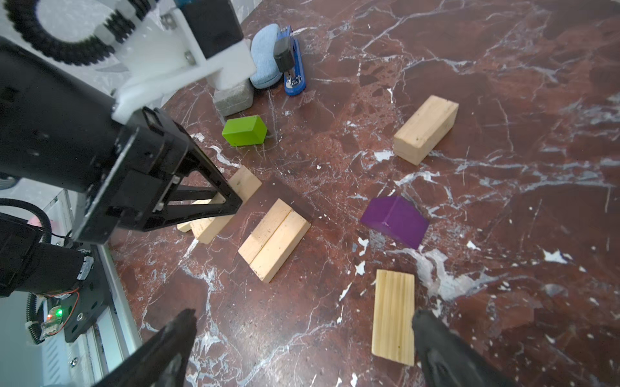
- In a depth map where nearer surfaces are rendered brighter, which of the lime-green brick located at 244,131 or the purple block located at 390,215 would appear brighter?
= the purple block
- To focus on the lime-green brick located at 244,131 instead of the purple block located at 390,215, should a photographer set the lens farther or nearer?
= farther
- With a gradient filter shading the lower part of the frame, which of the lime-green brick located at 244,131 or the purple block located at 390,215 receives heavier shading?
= the purple block
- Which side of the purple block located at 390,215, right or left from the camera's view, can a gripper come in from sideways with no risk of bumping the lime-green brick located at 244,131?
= right
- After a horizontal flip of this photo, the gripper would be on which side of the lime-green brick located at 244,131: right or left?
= left
